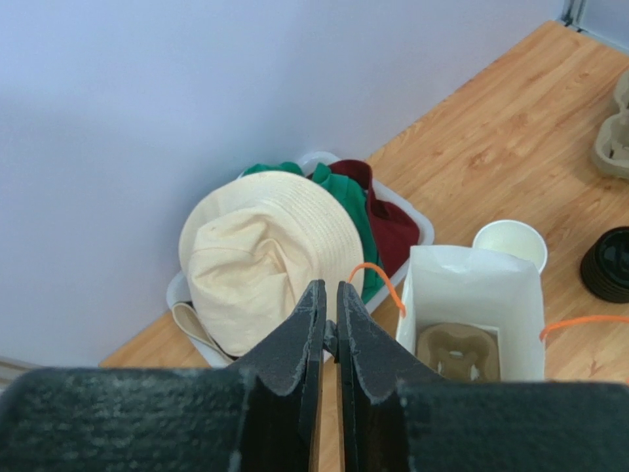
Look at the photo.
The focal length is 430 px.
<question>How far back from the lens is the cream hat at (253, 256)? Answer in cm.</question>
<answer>51.8</answer>
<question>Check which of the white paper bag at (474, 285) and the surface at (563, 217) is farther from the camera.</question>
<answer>surface at (563, 217)</answer>
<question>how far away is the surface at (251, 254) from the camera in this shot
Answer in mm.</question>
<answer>512</answer>
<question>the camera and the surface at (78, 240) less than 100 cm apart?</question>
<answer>Yes</answer>
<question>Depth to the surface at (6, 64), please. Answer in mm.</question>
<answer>398</answer>
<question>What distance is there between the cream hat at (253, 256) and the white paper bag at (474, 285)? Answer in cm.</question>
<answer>25.6</answer>
